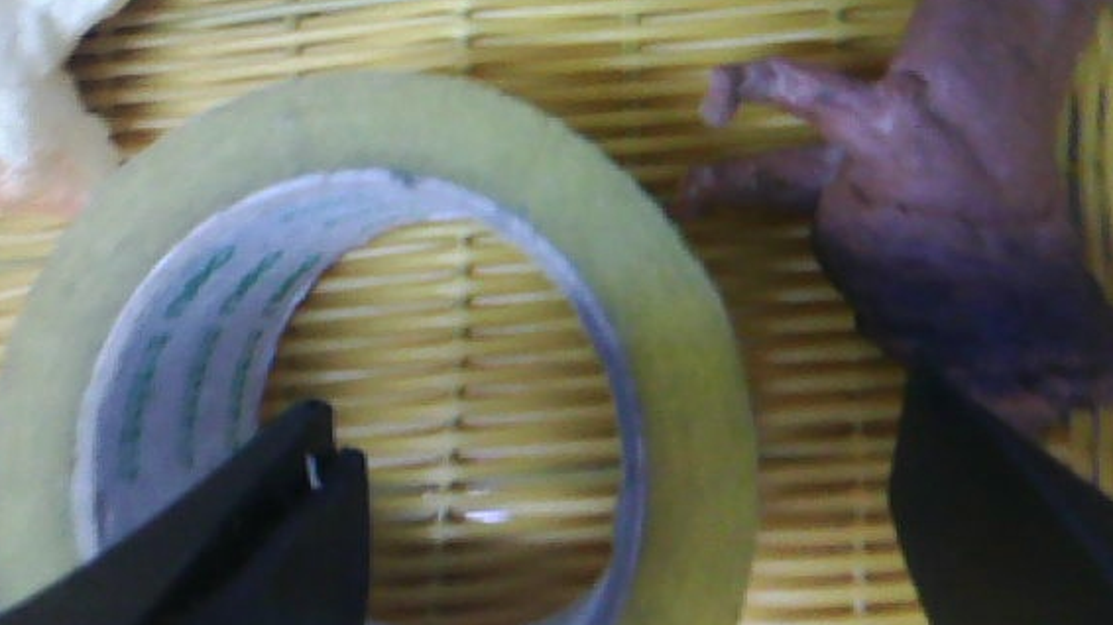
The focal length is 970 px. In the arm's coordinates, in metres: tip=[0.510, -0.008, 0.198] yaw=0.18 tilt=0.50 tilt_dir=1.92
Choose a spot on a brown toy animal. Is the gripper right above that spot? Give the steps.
Brown toy animal: pixel (931, 183)
Going straight down, the gripper lands at: (637, 451)
Gap right in the picture: about 0.045 m
Gap up in the picture: about 0.037 m
Picture right, in the arm's axes = (cos(yaw), sin(yaw)) = (cos(0.18), sin(0.18)) = (0.984, 0.179)
Picture up, in the arm's axes = (-sin(yaw), cos(yaw)) = (-0.179, 0.984)
Move = gap right * picture right + gap up * picture up = 0.045 * (0.984, 0.179) + 0.037 * (-0.179, 0.984) = (0.038, 0.044) m
New position = tip + move = (0.510, -0.008) + (0.038, 0.044) = (0.548, 0.036) m
Distance to move = sqrt(0.038^2 + 0.044^2) = 0.058 m
Lined up (within 0.02 m)? 0.058 >= 0.02, so no
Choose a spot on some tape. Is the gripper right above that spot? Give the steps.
Tape: pixel (166, 295)
Going straight down, the gripper lands at: (637, 451)
Gap right in the picture: about -0.069 m
Gap up in the picture: about 0.023 m
Picture right, in the arm's axes = (cos(yaw), sin(yaw)) = (cos(0.18), sin(0.18)) = (0.984, 0.179)
Picture up, in the arm's axes = (-sin(yaw), cos(yaw)) = (-0.179, 0.984)
Move = gap right * picture right + gap up * picture up = -0.069 * (0.984, 0.179) + 0.023 * (-0.179, 0.984) = (-0.072, 0.010) m
New position = tip + move = (0.510, -0.008) + (-0.072, 0.010) = (0.438, 0.002) m
Distance to move = sqrt((-0.072)^2 + 0.010^2) = 0.073 m
Lined up (within 0.02 m)? 0.073 >= 0.02, so no
